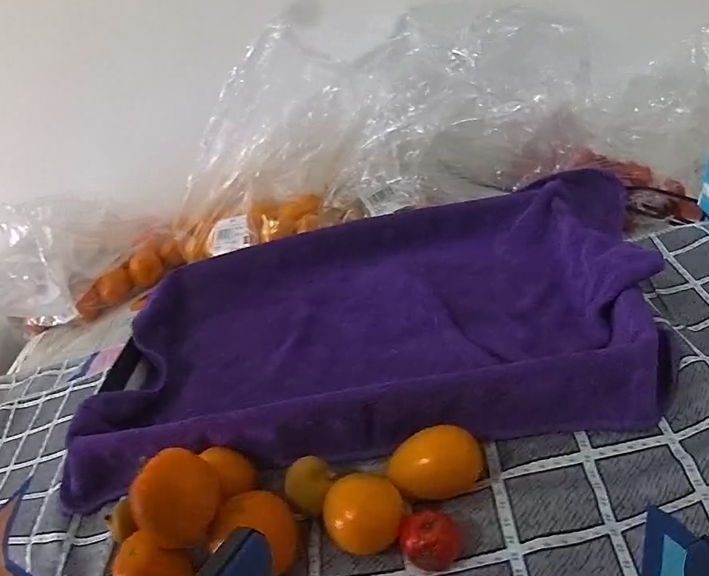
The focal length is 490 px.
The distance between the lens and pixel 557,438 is 20.1 centimetres.
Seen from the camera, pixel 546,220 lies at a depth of 34.1 centimetres.
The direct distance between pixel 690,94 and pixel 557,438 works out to 38.7 centimetres.
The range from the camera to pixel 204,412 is 29.1 centimetres.
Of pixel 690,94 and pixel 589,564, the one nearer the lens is pixel 589,564.
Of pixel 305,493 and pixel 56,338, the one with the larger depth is pixel 56,338.
